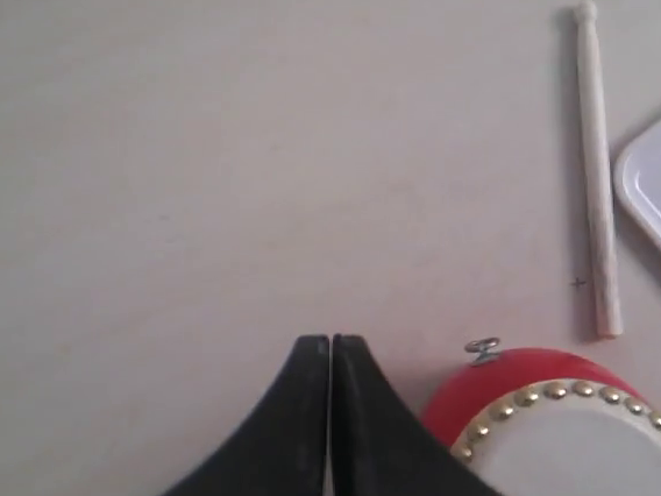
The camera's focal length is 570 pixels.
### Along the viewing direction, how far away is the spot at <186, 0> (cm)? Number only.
40.2

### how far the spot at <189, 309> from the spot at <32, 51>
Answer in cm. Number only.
21.4

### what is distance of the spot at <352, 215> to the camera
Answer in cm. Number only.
38.6

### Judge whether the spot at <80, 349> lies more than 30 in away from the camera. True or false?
False.

